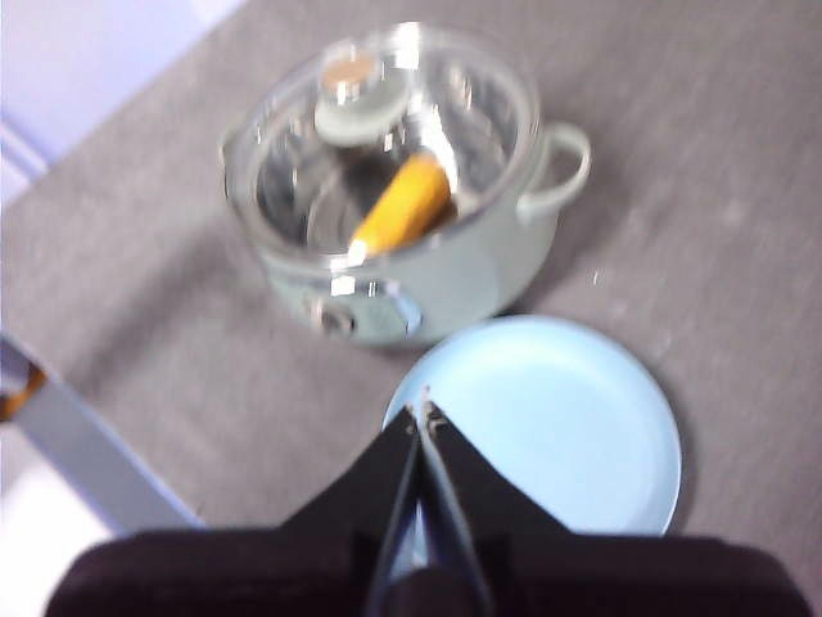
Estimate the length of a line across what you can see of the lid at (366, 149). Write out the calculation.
Actual size ≈ 23.8 cm
Edge pixels: (226, 192), (537, 97)
Size in pixels = √((537 − 226)² + (192 − 97)²) = 325 px
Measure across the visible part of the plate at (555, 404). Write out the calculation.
Actual size ≈ 18.7 cm
Edge pixels: (437, 345), (678, 485)
Size in pixels = √((678 − 437)² + (485 − 345)²) = 279 px
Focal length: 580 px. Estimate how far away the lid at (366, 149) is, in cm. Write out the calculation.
Distance = focal length × actual size / size in pixels = 580 × 23.8 / 325 = 42.5 cm
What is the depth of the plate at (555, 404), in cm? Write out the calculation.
Distance = focal length × actual size / size in pixels = 580 × 18.7 / 279 = 38.9 cm
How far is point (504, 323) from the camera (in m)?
0.443
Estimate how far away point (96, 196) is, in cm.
70.8
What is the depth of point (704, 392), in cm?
40.2
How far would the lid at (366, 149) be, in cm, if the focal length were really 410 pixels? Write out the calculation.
Distance = focal length × actual size / size in pixels = 410 × 23.8 / 325 = 30.0 cm
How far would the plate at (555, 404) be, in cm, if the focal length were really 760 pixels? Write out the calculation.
Distance = focal length × actual size / size in pixels = 760 × 18.7 / 279 = 50.9 cm
